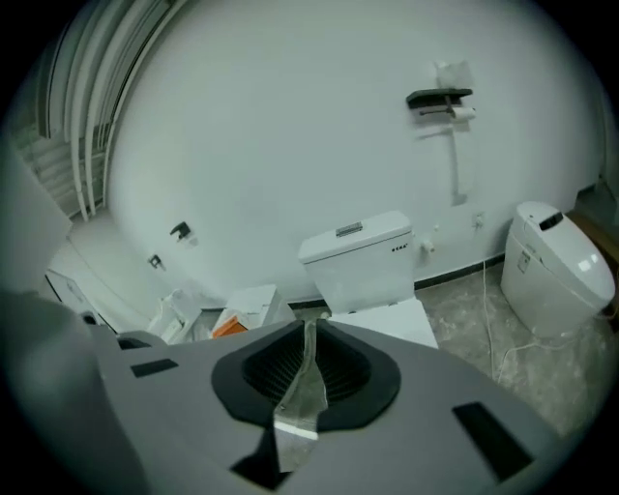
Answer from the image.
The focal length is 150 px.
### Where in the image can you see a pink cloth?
No pink cloth in view

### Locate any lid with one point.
[391, 320]

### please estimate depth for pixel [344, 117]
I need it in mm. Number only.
480

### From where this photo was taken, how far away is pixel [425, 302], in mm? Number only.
788

